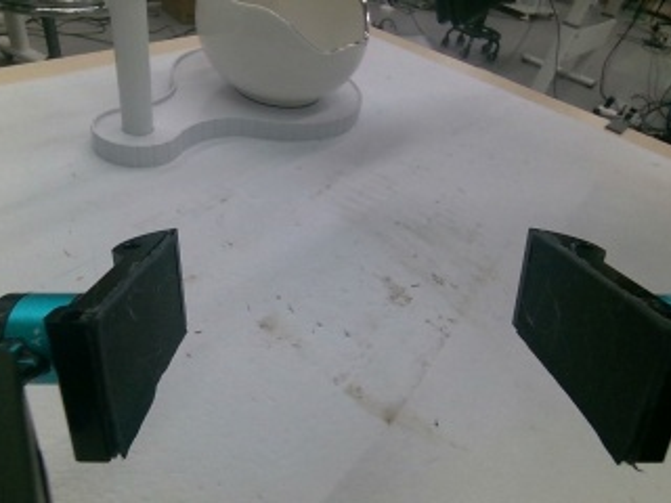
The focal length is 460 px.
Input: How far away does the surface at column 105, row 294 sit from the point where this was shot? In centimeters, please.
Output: 7.3 cm
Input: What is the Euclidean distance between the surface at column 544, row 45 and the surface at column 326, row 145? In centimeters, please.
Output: 300.5 cm
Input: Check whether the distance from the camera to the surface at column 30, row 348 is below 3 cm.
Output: nope
